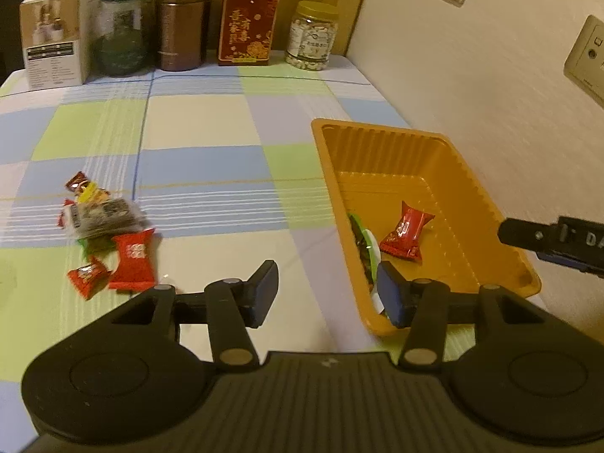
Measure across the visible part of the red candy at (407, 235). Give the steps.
True size ≈ 5.9 cm
Edge pixels: (397, 257), (419, 210)
Size in pixels = √((419 − 397)² + (257 − 210)²) = 52 px
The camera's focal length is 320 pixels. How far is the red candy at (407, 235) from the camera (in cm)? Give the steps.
Depth = focal length × true size / size in pixels = 320 × 5.9 / 52 = 36.3 cm
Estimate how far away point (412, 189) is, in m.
0.447
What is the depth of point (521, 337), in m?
0.060
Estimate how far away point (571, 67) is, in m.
0.284
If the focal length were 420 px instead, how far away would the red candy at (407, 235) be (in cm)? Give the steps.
Depth = focal length × true size / size in pixels = 420 × 5.9 / 52 = 47.7 cm
